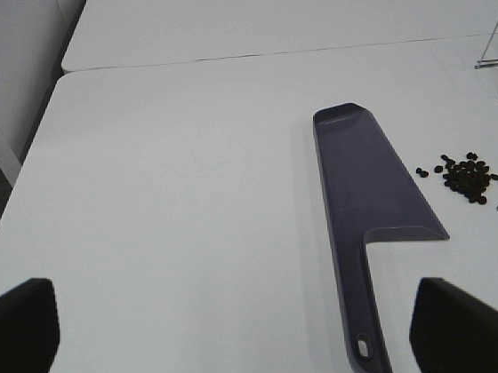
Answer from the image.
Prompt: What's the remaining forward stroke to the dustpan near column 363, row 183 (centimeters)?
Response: 36.9 cm.

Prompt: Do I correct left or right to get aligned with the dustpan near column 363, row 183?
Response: Right.

